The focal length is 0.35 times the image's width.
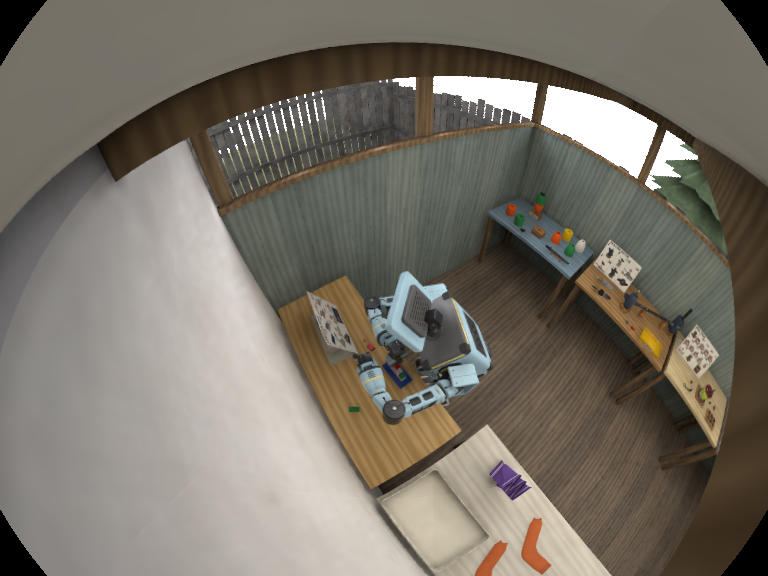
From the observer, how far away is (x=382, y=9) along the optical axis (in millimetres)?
47

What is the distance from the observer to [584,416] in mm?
1828

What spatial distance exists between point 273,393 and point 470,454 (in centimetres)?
106.1

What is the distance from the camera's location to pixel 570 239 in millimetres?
2218

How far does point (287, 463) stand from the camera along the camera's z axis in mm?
500

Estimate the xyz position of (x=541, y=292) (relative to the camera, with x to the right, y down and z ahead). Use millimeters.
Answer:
(1852, 53, 2769)

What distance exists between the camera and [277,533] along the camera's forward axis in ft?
0.843

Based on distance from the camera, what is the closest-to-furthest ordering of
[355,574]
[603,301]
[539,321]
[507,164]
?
1. [355,574]
2. [603,301]
3. [507,164]
4. [539,321]

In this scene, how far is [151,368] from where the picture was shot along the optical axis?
23.4cm

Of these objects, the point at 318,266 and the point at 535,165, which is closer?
the point at 318,266

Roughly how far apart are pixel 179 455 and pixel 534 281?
11.102ft

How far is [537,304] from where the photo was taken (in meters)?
2.670

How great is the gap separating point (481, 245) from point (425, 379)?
5.418 ft

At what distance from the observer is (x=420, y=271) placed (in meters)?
2.722

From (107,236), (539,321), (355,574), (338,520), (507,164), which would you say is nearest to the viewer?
(107,236)

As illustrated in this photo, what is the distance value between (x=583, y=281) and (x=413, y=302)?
5.857 ft

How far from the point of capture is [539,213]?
2.440 m

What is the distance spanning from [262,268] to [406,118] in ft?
15.590

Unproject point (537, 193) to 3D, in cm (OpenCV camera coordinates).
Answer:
(171.1, -105.3, 251.2)

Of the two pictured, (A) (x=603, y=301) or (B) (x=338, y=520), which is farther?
(A) (x=603, y=301)

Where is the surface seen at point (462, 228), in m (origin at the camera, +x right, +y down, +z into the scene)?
(0.806, -0.611, 2.619)

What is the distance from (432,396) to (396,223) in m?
1.373

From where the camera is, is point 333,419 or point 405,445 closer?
point 405,445
